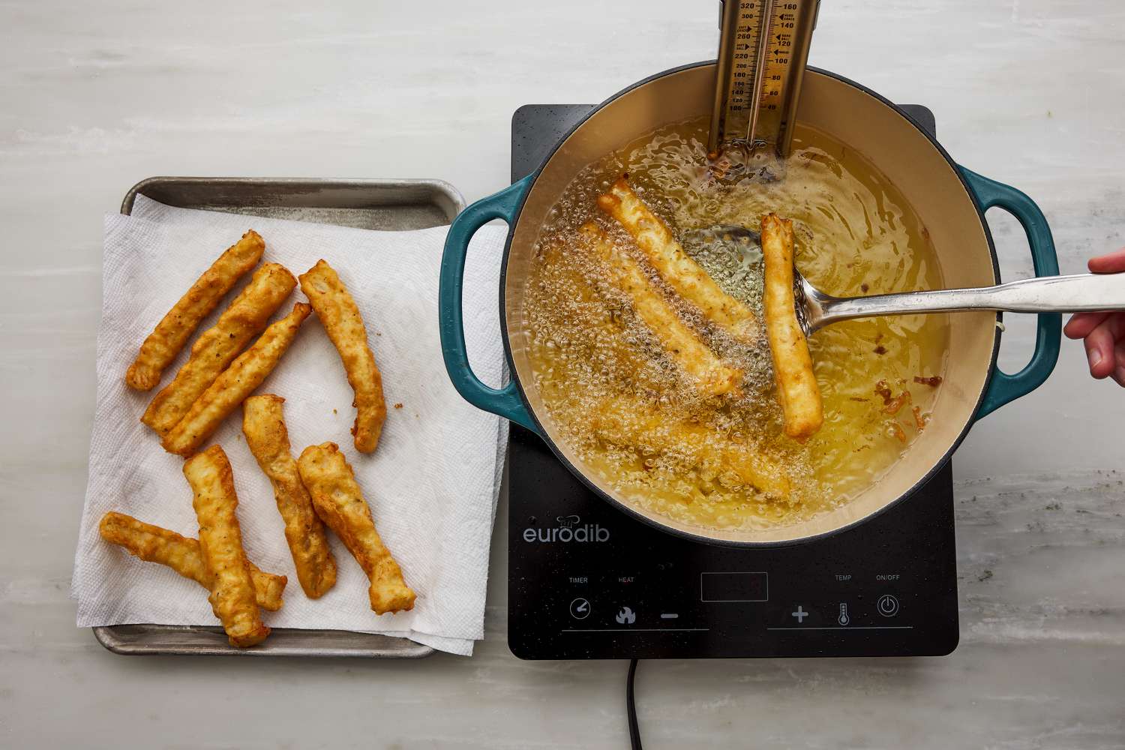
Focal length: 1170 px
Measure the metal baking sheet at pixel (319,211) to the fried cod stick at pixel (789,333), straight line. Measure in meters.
0.343 m.
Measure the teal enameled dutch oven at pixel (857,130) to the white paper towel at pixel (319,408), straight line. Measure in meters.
0.397 m.
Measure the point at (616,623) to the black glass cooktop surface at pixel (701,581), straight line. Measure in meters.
0.061 m.
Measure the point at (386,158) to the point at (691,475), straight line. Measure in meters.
0.320 m.
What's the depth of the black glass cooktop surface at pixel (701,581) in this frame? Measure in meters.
0.752 m.
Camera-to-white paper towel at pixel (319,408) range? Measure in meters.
0.797 m.
